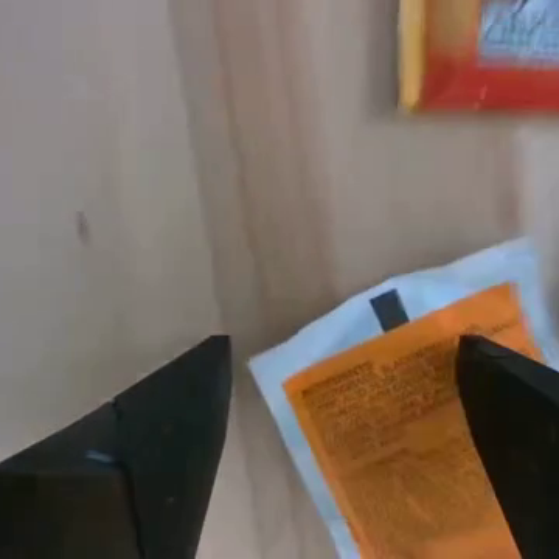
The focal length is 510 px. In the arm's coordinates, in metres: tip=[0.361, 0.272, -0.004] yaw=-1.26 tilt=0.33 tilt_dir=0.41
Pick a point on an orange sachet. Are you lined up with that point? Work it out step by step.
Orange sachet: at (412, 427)
Where the gripper would land: (356, 364)
Offset right in the picture ≈ 0.011 m
Offset up in the picture ≈ -0.012 m
Picture right, in the arm's axes = (cos(yaw), sin(yaw)) = (cos(-1.26), sin(-1.26)) = (0.306, -0.952)
Picture up, in the arm's axes = (-sin(yaw), cos(yaw)) = (0.952, 0.306)
Move = offset right × picture right + offset up × picture up = 0.011 × (0.306, -0.952) + (-0.012) × (0.952, 0.306) = (-0.008, -0.014) m
Target = tip + move = (0.361, 0.272) + (-0.008, -0.014) = (0.353, 0.258) m
Distance to move = √((-0.008)² + (-0.014)²) = 0.016 m
Lined up (within 0.02 m)? 0.016 < 0.02, so yes
